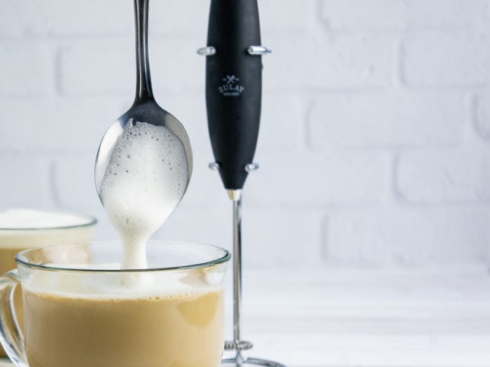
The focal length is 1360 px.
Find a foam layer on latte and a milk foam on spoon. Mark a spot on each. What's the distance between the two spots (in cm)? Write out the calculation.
Foam layer on latte: at (5, 228), depth: about 83.1 cm
Milk foam on spoon: at (143, 186), depth: about 75.0 cm
Offset in the image plane: about 8.7 cm
Depth offset = 83.1 - 75.0 = 8.1 cm
Distance = sqrt(offset in the image plane^2 + depth offset^2) = sqrt(8.7^2 + 8.1^2) = 11.9 cm
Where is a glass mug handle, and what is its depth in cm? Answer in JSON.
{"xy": [9, 320], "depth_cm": 76.6}
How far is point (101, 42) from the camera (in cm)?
123.3
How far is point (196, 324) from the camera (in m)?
0.71
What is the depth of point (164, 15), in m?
1.22
